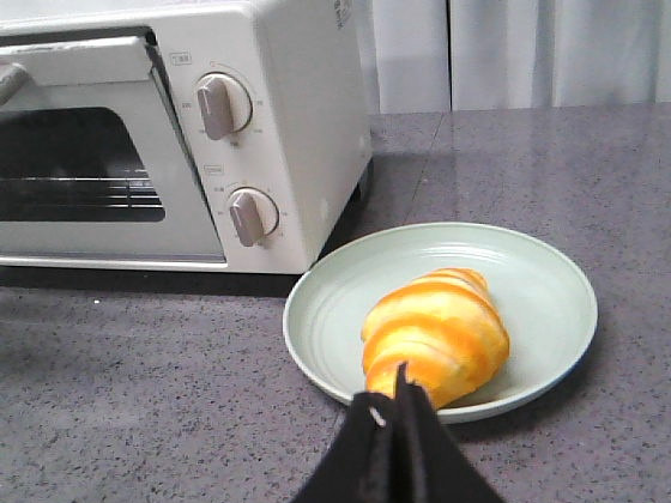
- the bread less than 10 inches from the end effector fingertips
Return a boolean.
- true
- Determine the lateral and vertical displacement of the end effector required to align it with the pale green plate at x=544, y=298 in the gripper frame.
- right: 4.1 inches / down: 3.3 inches
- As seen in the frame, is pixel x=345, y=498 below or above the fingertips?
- below
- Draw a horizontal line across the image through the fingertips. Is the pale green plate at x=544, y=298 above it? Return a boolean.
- true
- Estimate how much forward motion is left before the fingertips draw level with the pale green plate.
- ~10.5 inches
